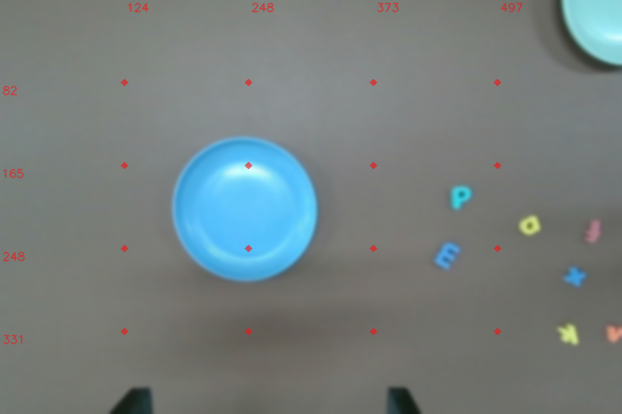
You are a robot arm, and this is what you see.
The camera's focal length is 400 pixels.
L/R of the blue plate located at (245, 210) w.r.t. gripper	left
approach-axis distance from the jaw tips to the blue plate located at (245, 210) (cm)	41.2
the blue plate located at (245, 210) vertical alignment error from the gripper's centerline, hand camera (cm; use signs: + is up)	+7.8
